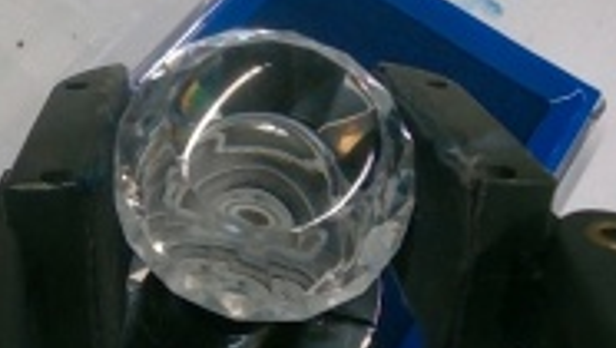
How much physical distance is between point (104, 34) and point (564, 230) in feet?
0.42

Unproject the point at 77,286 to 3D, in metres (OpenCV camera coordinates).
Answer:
(-0.026, 0.013, 0.078)

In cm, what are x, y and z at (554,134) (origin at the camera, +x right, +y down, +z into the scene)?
(5.3, -0.9, 16.4)

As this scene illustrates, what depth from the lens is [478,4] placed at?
197 mm

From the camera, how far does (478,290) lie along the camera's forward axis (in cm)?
8.3

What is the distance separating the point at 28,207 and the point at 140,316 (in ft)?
0.13

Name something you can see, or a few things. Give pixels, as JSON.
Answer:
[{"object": "faceted clear crystal knob", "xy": [263, 174]}]

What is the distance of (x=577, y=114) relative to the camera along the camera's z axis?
0.17 metres

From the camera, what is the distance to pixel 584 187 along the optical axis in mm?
178

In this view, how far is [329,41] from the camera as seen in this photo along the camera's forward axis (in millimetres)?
164

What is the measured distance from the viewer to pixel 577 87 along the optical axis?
17.0 centimetres

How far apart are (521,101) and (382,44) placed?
0.109ft

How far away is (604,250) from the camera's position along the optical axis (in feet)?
0.25

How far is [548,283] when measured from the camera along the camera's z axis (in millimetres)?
80

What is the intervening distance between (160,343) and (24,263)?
3.8cm
